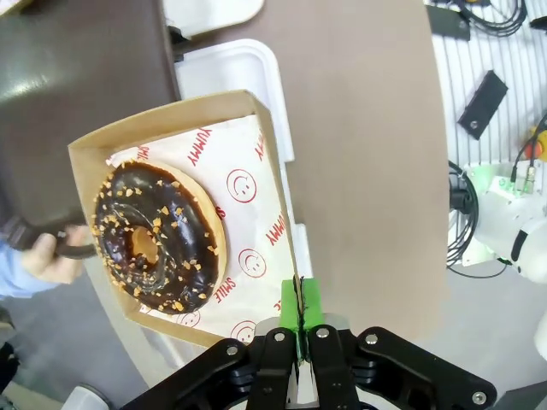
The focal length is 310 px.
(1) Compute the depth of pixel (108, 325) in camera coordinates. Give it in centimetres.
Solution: 181.2 cm
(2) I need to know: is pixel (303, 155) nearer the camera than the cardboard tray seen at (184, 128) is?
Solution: no
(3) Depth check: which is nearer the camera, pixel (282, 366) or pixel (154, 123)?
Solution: pixel (282, 366)
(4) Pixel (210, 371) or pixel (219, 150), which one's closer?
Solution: pixel (210, 371)
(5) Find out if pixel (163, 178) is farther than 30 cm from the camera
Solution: no
